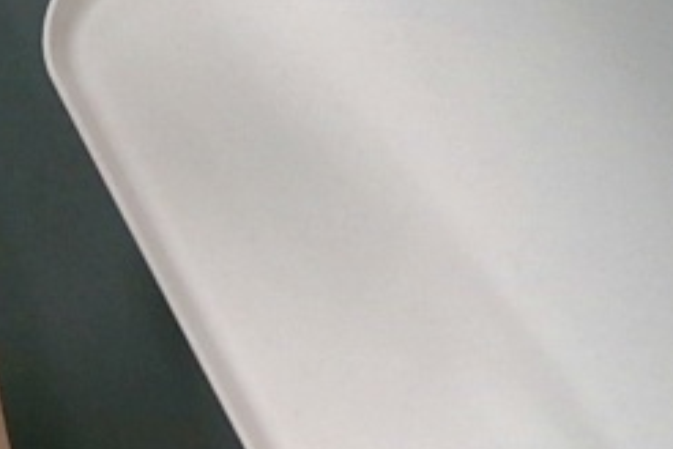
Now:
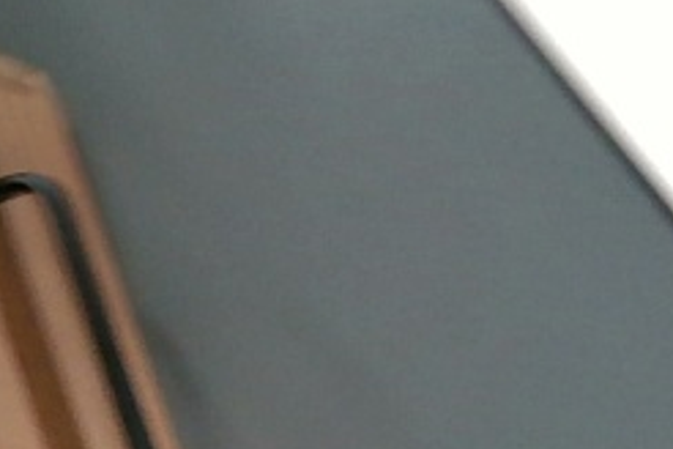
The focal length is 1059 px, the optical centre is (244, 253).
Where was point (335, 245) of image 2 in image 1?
out of view
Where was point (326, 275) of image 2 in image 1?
out of view
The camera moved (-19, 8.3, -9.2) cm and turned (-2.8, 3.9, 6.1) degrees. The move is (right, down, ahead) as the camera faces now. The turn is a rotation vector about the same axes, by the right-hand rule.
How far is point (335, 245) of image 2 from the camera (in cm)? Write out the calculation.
Match in image 1: out of view, so can't triangulate
Estimated depth ≈ 50.1 cm
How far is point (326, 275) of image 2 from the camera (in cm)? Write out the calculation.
Match in image 1: out of view, so can't triangulate
Estimated depth ≈ 50.2 cm
